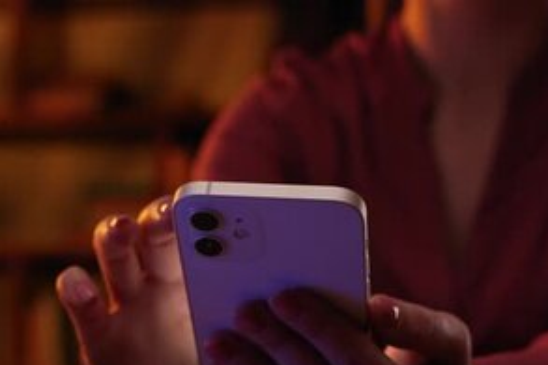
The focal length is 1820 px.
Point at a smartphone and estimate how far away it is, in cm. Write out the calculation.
Pixel: (266, 251)
Opposite edges: (182, 270), (367, 227)
Size in the image = √((367 − 182)² + (270 − 227)²) = 190 px
Real size ≈ 7.8 cm
Distance = focal length × real size / size in the image = 1820 × 7.8 / 190 = 74.7 cm
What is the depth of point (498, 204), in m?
1.064
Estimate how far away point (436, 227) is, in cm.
107.0
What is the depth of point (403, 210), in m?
1.079
